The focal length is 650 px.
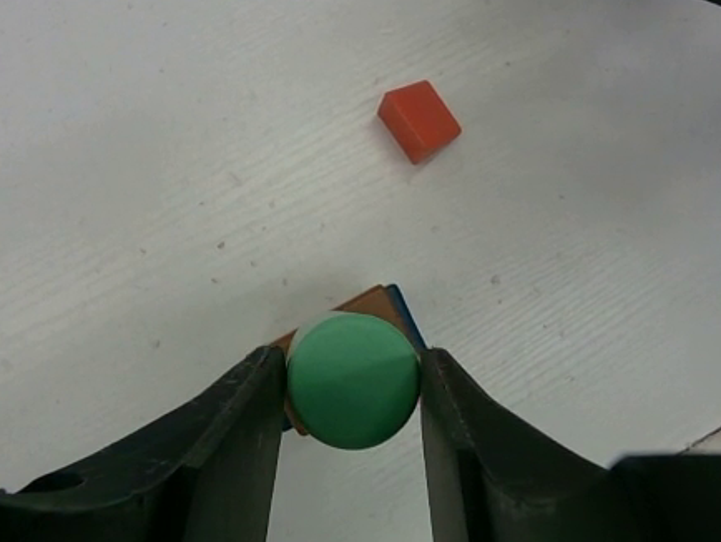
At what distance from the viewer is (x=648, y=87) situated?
305mm

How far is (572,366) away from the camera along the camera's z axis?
29.1cm

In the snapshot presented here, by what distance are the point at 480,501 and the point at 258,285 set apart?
0.227 metres

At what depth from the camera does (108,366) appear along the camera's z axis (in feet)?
0.894

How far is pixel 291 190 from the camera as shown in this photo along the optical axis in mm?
285

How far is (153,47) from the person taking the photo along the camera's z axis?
0.283 meters

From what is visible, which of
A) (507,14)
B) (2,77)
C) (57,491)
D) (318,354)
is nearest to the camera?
(57,491)

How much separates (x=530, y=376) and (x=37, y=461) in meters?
0.213

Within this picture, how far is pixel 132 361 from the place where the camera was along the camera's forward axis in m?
0.274

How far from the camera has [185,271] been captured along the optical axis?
0.913 feet

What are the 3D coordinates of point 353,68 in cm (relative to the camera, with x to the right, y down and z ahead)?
(-0.3, -9.0, 29.2)

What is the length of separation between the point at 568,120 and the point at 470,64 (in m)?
0.053

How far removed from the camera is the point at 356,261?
28.6 centimetres

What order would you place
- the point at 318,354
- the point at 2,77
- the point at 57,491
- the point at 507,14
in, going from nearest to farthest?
the point at 57,491 < the point at 318,354 < the point at 2,77 < the point at 507,14

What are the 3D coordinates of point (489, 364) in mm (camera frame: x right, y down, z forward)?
(58, 42, 288)

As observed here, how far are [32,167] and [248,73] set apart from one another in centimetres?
9.9

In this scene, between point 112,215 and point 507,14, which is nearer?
point 112,215

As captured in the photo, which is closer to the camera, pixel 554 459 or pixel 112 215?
pixel 554 459

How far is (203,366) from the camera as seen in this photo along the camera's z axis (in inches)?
10.88

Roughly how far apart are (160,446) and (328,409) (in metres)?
0.054

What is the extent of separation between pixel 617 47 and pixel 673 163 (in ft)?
0.202

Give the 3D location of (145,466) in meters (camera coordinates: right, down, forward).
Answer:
(-0.027, 0.024, 0.081)

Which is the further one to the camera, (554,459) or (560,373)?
(560,373)
